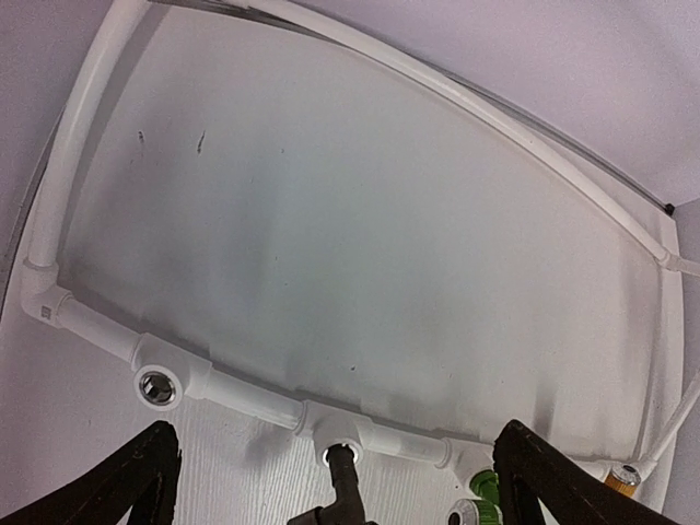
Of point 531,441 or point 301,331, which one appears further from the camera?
point 301,331

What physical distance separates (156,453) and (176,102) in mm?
356

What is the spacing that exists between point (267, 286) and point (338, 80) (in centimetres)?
25.2

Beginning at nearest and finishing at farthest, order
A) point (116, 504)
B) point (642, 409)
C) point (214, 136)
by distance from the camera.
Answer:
point (116, 504) < point (214, 136) < point (642, 409)

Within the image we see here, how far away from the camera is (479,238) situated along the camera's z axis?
0.413m

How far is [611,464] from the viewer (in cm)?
39.4

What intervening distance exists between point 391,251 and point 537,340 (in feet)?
0.739

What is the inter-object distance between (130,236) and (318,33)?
0.320 meters

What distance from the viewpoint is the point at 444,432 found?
13.69 inches

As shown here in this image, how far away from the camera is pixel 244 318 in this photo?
316mm

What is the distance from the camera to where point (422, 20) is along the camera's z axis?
41.0cm

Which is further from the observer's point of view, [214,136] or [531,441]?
[214,136]

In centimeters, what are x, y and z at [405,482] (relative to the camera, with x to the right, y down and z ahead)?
(6.5, 22.8, 32.4)

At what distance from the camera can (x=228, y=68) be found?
1.198ft

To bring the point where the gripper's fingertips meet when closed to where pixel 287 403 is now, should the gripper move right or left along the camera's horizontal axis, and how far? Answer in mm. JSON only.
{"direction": "left", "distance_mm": 46}

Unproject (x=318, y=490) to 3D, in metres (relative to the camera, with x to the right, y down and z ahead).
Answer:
(-0.020, 0.217, 0.298)

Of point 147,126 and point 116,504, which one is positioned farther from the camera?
point 147,126

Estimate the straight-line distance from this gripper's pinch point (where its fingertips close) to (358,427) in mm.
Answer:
220

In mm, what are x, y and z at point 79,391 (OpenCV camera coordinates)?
(-228, 118, 255)

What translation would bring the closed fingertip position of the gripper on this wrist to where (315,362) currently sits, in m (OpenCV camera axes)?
(-0.023, 0.044, 0.233)

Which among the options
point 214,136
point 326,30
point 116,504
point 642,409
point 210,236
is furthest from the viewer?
point 642,409

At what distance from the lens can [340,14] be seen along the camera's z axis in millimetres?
419

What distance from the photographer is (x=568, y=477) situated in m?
0.060

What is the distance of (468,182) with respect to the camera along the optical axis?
1.404 feet

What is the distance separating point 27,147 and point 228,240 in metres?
0.237

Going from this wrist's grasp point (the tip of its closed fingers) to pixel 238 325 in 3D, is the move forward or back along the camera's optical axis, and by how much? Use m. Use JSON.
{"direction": "forward", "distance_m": 0.220}

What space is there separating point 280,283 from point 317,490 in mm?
198
